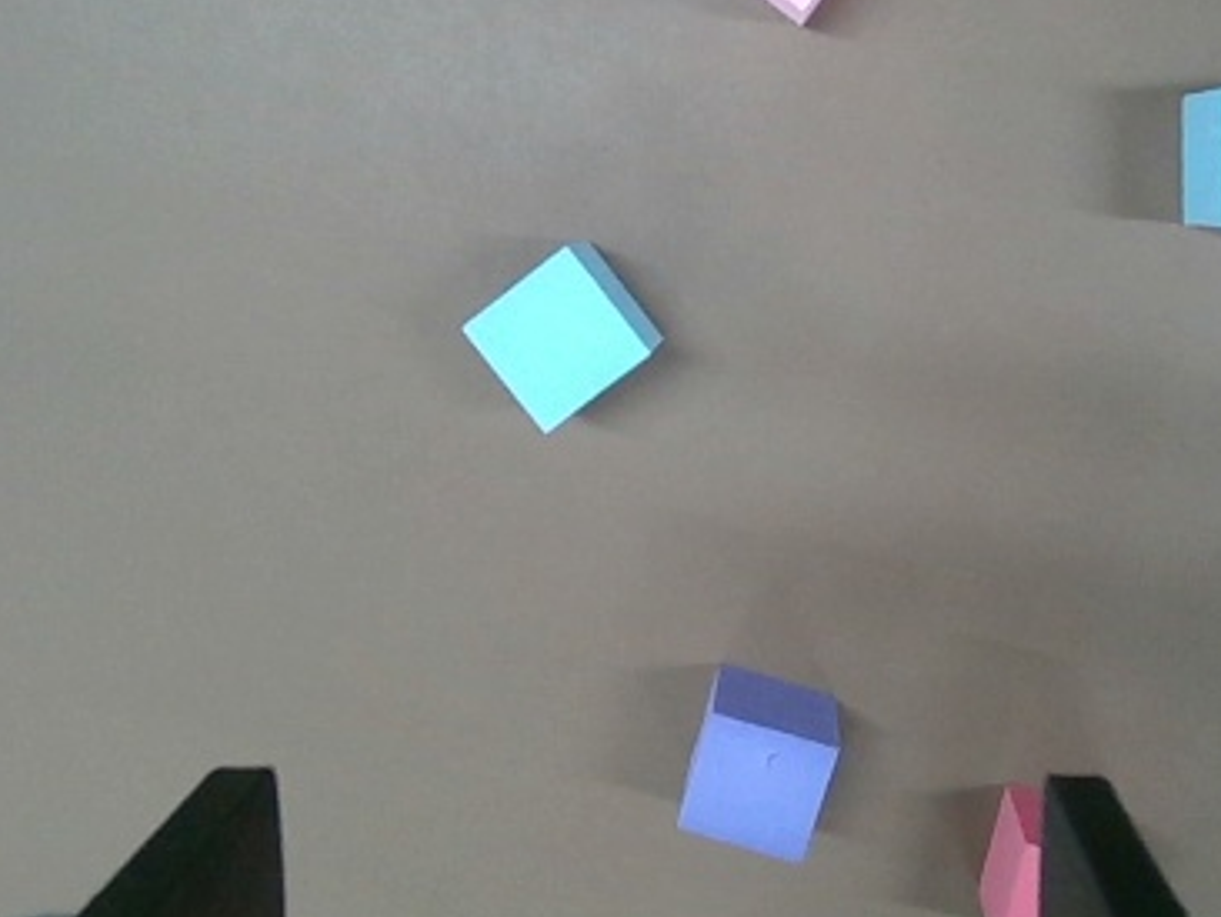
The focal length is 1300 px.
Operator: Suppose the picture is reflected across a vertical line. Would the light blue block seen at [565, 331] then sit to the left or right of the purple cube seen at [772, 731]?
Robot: Right
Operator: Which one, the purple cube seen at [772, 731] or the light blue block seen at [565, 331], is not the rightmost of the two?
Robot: The light blue block
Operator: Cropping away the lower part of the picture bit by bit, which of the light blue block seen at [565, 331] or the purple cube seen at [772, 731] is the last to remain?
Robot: The light blue block
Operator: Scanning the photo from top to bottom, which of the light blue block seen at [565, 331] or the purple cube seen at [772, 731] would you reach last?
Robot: The purple cube
